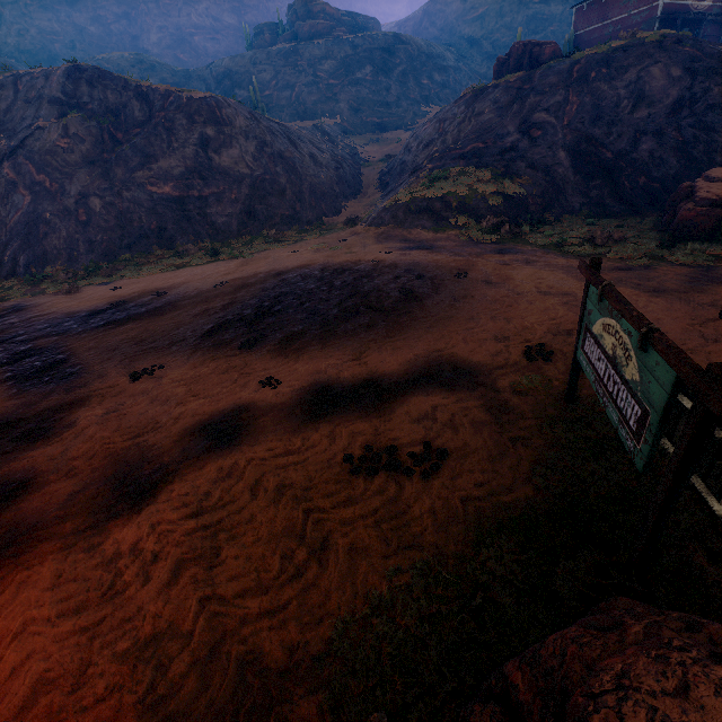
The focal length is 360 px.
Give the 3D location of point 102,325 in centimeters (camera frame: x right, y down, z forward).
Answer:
(-900, -124, 1255)

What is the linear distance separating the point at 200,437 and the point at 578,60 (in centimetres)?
3016

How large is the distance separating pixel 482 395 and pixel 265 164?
27211 mm

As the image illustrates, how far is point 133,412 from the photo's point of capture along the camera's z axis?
7.39 meters

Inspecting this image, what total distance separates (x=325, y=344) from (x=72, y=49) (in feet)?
293

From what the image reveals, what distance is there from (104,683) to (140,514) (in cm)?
198

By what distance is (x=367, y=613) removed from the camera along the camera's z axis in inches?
142

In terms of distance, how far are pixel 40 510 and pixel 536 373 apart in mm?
8451

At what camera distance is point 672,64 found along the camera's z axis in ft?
63.6

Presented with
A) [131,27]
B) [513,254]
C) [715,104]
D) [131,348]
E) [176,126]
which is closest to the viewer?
[131,348]

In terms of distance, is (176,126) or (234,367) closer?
(234,367)

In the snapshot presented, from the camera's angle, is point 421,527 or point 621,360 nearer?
point 621,360

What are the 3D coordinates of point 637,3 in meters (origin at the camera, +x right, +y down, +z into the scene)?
(23.17, -29.87, 30.20)

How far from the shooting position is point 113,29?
2581 inches

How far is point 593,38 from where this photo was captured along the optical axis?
33750 millimetres

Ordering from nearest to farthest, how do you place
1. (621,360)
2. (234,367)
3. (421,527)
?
(621,360)
(421,527)
(234,367)

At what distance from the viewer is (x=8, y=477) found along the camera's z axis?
6047 mm

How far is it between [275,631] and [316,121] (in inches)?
2249

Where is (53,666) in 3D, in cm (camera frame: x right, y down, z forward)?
(-299, 297, 351)

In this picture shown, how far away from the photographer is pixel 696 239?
42.2 ft

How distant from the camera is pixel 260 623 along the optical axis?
3.61 metres

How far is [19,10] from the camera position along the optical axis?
60.8 m

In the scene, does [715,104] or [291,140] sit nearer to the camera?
[715,104]
